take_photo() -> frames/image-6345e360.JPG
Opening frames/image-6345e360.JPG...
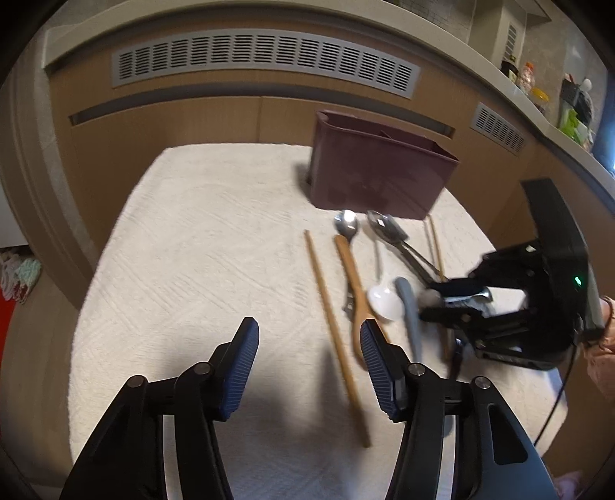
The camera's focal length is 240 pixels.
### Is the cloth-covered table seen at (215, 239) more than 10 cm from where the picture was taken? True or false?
True

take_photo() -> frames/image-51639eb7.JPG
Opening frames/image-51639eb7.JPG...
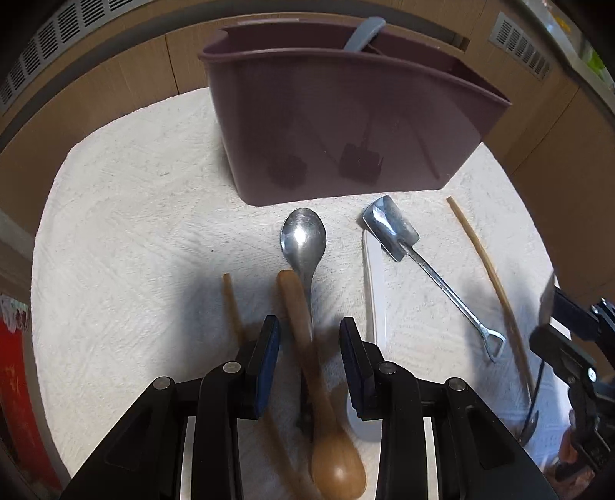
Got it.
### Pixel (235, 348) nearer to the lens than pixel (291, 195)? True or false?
True

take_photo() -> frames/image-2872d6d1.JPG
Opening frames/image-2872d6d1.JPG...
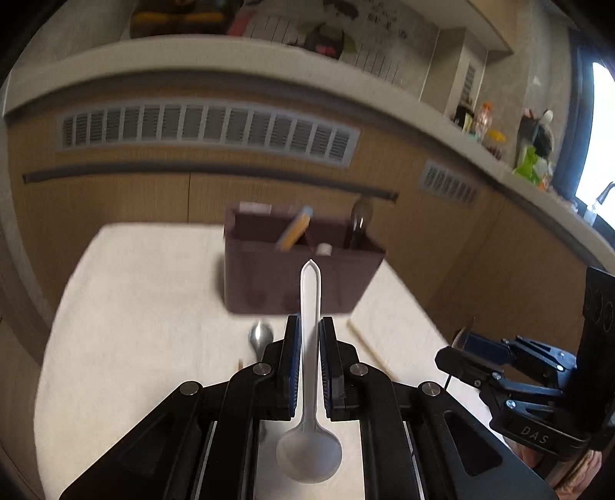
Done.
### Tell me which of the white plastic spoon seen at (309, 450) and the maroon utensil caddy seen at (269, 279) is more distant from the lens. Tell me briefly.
The maroon utensil caddy is more distant.

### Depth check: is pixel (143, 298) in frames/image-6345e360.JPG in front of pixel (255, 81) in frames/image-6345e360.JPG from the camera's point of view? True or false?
True

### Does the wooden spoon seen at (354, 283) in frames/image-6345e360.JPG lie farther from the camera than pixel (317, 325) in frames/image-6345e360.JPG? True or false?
True

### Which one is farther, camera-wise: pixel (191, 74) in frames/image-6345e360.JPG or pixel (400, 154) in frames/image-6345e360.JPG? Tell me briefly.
Probably pixel (191, 74) in frames/image-6345e360.JPG.

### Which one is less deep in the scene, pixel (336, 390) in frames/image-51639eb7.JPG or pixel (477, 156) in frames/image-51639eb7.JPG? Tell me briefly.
Should be pixel (336, 390) in frames/image-51639eb7.JPG.

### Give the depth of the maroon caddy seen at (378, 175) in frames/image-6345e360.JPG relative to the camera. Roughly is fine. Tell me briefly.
Around 25 cm.

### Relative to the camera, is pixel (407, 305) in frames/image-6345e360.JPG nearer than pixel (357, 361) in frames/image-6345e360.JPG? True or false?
False

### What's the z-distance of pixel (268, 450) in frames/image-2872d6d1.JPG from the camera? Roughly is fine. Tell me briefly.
About 16 cm.

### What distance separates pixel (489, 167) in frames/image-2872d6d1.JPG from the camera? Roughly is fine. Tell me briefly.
50 cm from the camera.

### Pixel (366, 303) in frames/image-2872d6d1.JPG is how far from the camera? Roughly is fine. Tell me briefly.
Its depth is about 36 cm.

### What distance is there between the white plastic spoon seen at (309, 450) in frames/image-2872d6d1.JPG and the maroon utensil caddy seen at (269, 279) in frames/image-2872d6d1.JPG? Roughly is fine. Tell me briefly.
approx 18 cm

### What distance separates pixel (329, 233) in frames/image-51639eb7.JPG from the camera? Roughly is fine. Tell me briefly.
Somewhere near 15 cm.

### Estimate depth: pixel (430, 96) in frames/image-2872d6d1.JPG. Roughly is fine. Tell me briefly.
Close to 81 cm.

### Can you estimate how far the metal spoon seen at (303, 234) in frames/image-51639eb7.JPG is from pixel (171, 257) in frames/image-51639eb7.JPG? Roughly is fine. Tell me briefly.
roughly 9 cm

